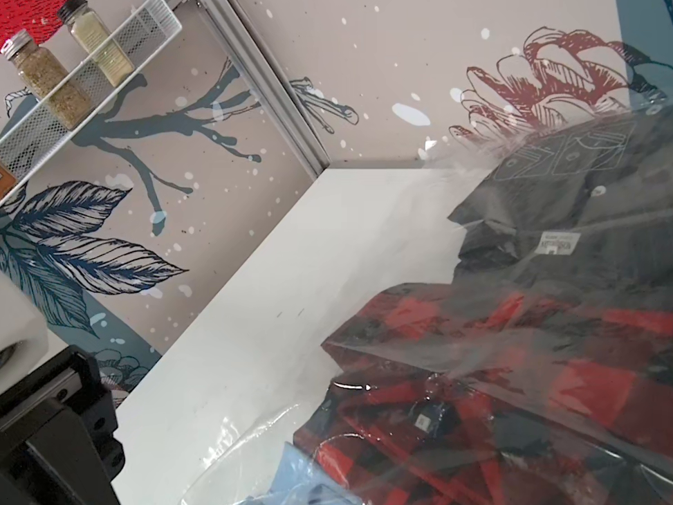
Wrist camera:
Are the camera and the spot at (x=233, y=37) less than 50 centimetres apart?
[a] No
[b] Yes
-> a
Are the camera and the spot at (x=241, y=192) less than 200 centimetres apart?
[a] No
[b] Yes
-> b
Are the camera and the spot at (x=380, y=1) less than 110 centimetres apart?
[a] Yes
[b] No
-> a
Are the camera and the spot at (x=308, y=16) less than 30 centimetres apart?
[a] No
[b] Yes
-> a
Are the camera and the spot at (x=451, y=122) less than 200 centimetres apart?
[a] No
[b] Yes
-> b
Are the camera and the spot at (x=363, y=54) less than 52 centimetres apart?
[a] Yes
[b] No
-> b
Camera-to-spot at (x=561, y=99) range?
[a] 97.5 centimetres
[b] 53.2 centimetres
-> b
